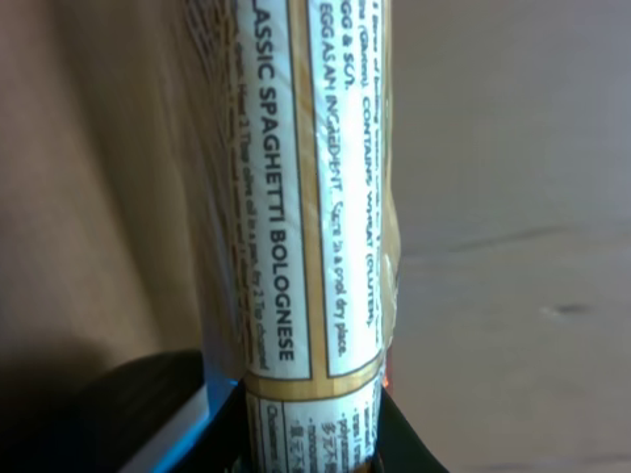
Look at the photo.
> distance camera point (509, 354)
Give it in millimetres. Digits only.
224
> Depth reading at point (126, 49) in millimetres? Digits only.
206
> Guess how far point (497, 421) is from the lens. Give it in millimetres. Digits only.
236
> Give the depth of point (168, 174) relative to the camera. Give it in millimetres. Digits only.
223
> What's the camera depth reading for point (542, 226) in millimetres? Digits only.
203
> What is the distance between the camera and point (161, 205) in millimetres? Digits only.
228
